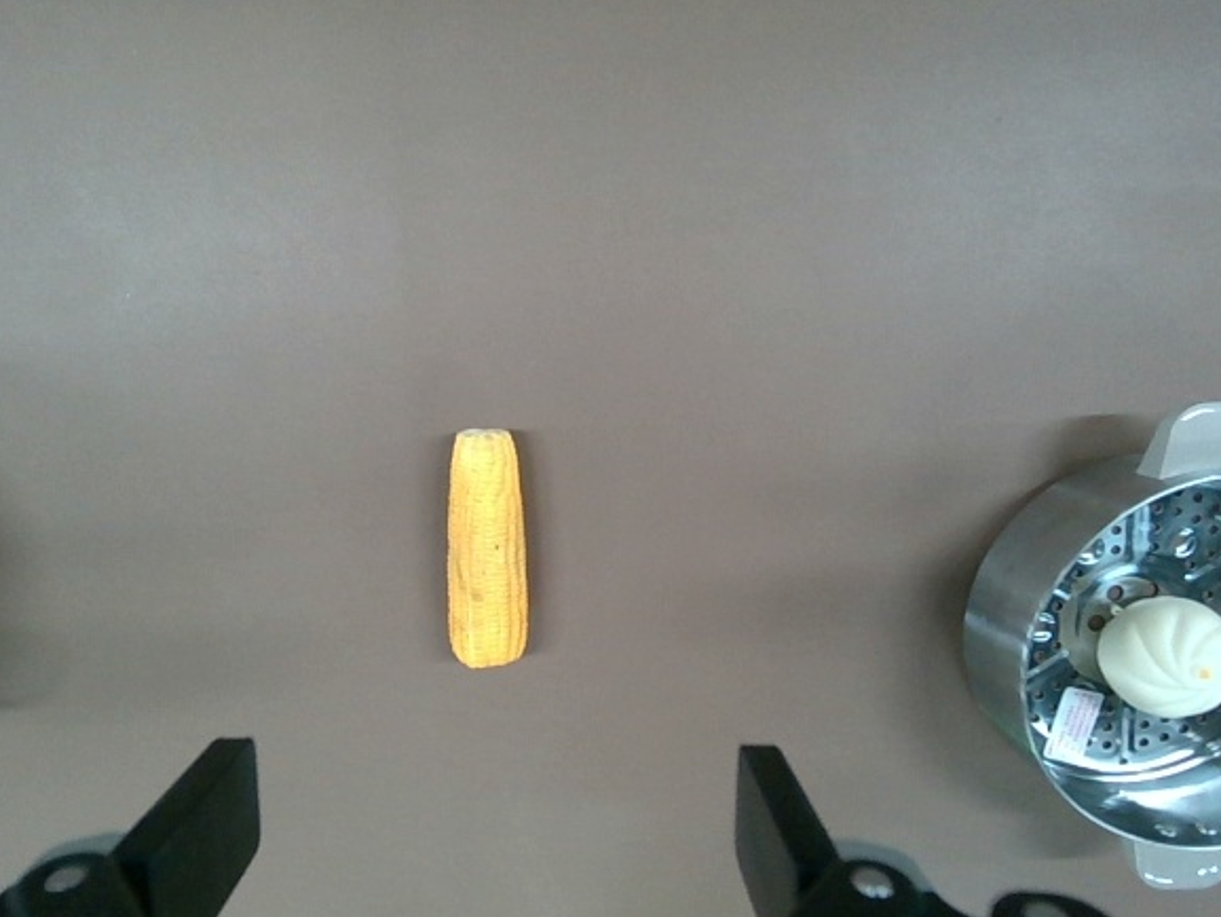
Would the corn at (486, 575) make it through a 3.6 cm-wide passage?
no
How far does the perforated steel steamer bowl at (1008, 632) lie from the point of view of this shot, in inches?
19.6
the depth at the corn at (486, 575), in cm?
51.2
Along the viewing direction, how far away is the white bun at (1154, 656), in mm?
520
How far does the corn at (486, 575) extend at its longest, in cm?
15.3
